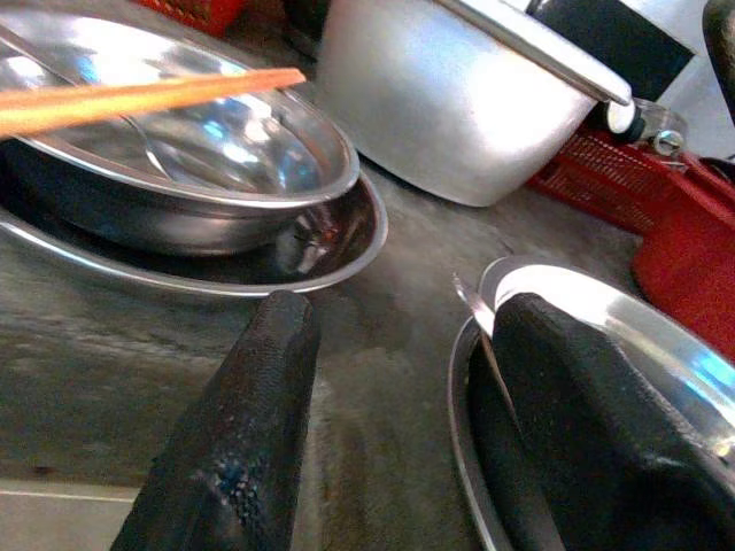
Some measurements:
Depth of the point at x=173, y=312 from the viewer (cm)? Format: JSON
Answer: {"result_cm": 14.5}
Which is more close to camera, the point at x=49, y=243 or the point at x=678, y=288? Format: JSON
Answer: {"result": "point at x=49, y=243"}
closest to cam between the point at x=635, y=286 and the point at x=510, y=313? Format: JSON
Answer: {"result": "point at x=510, y=313"}
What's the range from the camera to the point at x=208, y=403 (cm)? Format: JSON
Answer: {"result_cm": 6.3}
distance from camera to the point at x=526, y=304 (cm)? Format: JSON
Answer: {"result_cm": 9.0}
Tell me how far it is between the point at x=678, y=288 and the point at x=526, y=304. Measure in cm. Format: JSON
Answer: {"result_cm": 33.3}
